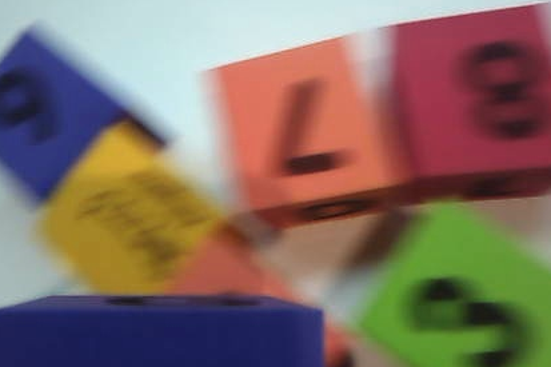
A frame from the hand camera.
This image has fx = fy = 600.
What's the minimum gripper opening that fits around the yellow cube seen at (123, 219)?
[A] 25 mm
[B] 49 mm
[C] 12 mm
[B]
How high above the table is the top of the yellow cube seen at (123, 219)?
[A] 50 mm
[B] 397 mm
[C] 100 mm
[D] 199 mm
[A]
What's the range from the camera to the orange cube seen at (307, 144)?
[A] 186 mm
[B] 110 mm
[A]
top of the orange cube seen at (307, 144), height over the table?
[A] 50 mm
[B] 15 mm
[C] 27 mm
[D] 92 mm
[A]
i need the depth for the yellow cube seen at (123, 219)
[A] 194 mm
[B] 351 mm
[A]
